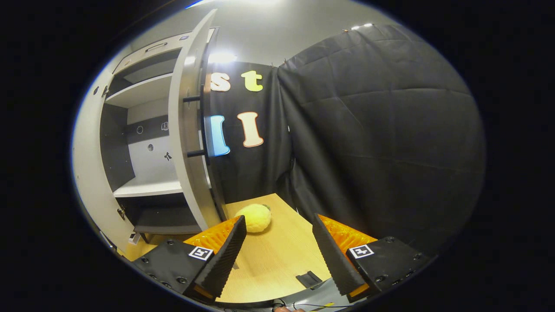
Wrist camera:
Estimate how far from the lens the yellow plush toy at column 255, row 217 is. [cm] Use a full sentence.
From where the picture was taken, the yellow plush toy at column 255, row 217 is about 58.3 cm away.

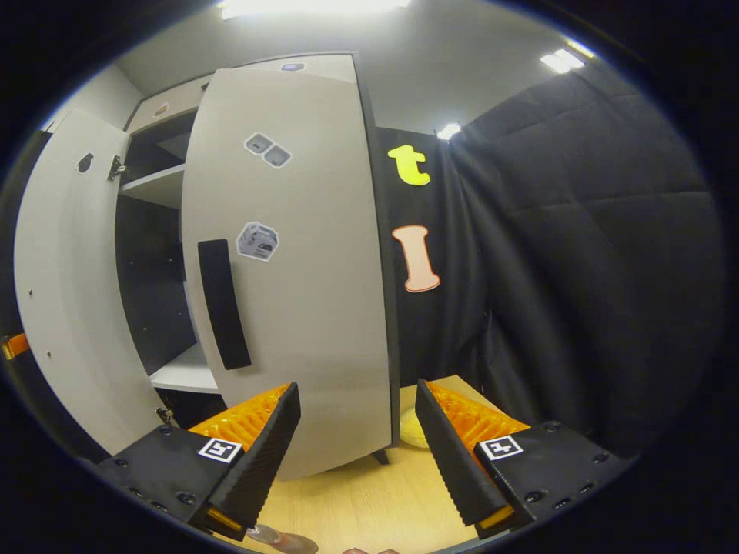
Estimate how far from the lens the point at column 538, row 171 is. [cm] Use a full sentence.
From where the picture was taken, the point at column 538, row 171 is about 64.0 cm away.

